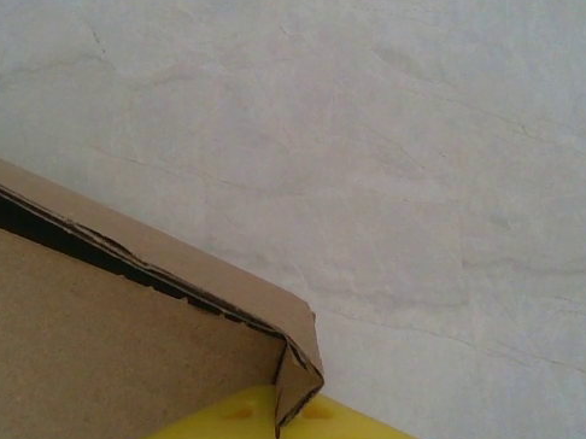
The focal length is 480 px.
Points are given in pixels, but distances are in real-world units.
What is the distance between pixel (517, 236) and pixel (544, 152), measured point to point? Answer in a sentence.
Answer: Measured point to point, pixel (517, 236) and pixel (544, 152) are 0.057 m apart.
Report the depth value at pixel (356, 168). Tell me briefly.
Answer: By my estimate, pixel (356, 168) is 0.290 m from the camera.
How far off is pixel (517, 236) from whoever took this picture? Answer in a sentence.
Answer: From where the picture was taken, pixel (517, 236) is about 0.284 m away.
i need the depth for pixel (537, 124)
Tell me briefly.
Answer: The range from the camera to pixel (537, 124) is 0.301 m.
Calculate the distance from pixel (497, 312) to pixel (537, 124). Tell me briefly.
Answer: The distance from pixel (497, 312) to pixel (537, 124) is 0.120 m.
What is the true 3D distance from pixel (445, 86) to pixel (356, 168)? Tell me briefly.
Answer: distance from pixel (445, 86) to pixel (356, 168) is roughly 0.079 m
